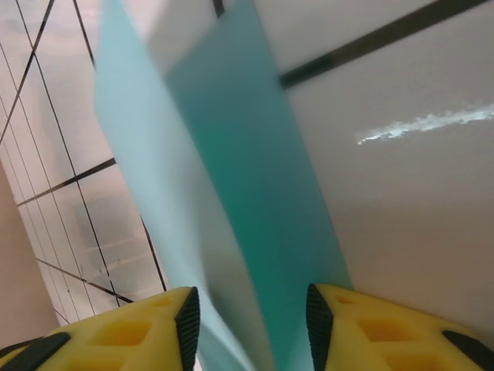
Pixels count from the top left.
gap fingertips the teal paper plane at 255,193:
3.4 centimeters.
